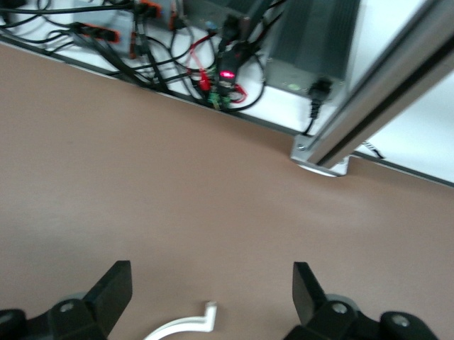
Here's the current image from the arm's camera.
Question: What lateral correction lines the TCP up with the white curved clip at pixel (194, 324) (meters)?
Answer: The left-right offset of the white curved clip at pixel (194, 324) with respect to the end effector is 0.027 meters left.

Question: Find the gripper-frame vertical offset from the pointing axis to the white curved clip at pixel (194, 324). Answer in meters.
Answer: The gripper's vertical error to the white curved clip at pixel (194, 324), expressed in its own frame, is 0.114 meters down.

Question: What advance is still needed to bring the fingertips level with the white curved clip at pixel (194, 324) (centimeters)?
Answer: The white curved clip at pixel (194, 324) lies ahead of the gripper tips, along the gripper axis, by 12.4 centimeters.

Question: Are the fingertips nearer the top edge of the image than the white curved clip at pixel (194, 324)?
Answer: Yes.

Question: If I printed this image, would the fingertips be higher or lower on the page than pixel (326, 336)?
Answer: In the image, the fingertips appear higher than pixel (326, 336).

